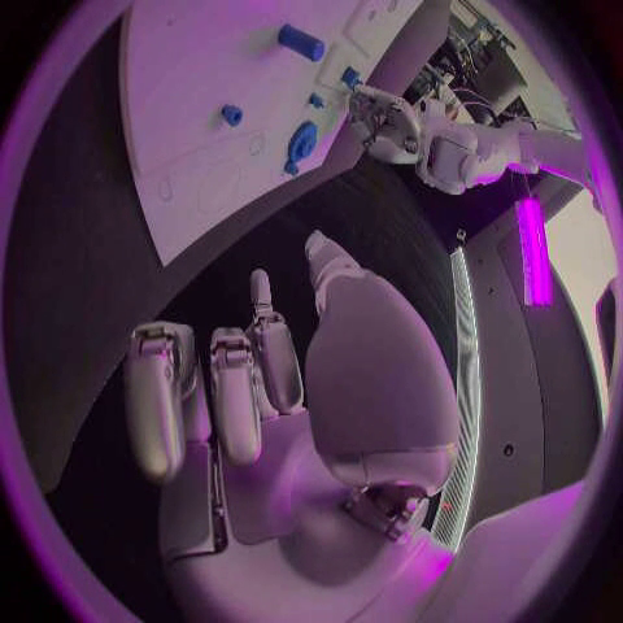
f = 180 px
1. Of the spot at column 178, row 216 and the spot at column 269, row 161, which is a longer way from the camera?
I'd go with the spot at column 269, row 161.
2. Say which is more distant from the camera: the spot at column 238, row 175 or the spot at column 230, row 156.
The spot at column 238, row 175, it's more distant.
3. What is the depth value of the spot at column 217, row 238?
The depth is 25.3 centimeters.
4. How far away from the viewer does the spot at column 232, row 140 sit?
13.8 centimeters from the camera.
